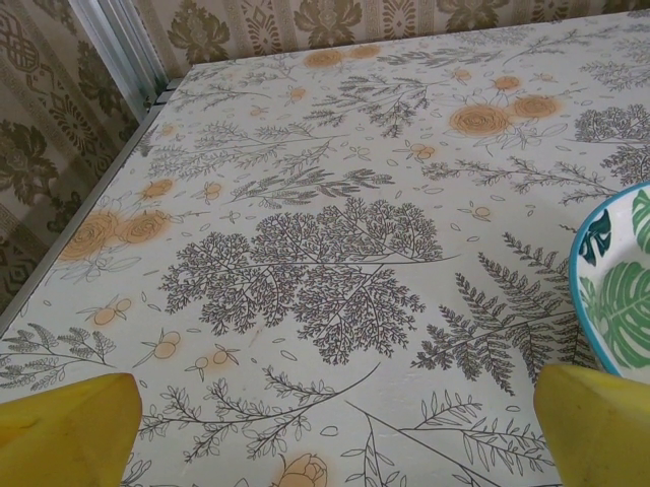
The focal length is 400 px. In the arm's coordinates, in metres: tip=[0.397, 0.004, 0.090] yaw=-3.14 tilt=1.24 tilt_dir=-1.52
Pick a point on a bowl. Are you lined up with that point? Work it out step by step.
Bowl: pixel (610, 251)
Spot straight below the gripper: (364, 474)
Error right in the image ≈ 0.097 m
Error up in the image ≈ 0.056 m
Image right, in the arm's axes = (cos(yaw), sin(yaw)) = (cos(-3.14), sin(-3.14)) = (-1.000, -0.002)
Image up, in the arm's axes = (-sin(yaw), cos(yaw)) = (0.002, -1.000)
Move = error right * image right + error up * image up = 0.097 * (-1.000, -0.002) + 0.056 * (0.002, -1.000) = (-0.097, -0.056) m
Target = tip + move = (0.397, 0.004) + (-0.097, -0.056) = (0.300, -0.052) m
Distance to move = sqrt((-0.097)^2 + (-0.056)^2) = 0.112 m
Lined up (within 0.02 m)? 0.112 >= 0.02, so no
